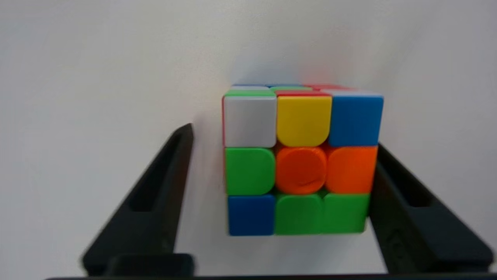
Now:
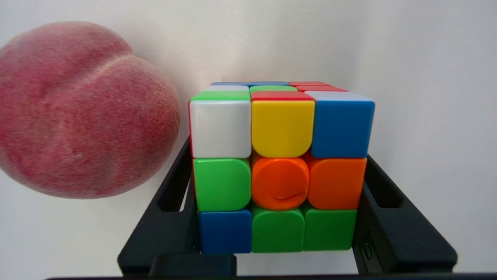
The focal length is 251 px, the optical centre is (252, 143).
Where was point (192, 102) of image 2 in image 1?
moved
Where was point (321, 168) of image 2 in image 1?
moved
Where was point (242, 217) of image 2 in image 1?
moved
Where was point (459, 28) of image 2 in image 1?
out of view
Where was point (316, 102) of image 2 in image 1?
moved
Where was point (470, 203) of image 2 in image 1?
[452, 64]
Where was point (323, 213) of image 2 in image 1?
moved
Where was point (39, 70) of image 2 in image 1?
out of view
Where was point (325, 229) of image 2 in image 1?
moved
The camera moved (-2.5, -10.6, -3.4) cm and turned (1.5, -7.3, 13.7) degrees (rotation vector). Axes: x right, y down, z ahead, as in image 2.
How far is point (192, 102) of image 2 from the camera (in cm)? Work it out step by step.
Match in image 1: it moved, so can't triangulate
Estimated depth: about 7.8 cm
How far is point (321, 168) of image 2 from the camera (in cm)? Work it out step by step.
Match in image 1: it moved, so can't triangulate
Estimated depth: about 8.6 cm
